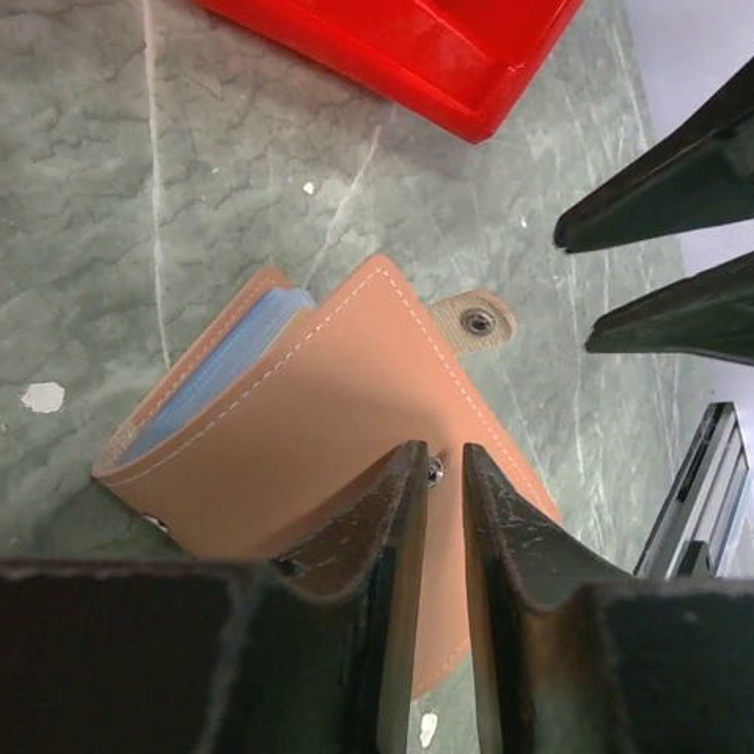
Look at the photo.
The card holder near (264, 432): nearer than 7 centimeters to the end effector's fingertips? Yes
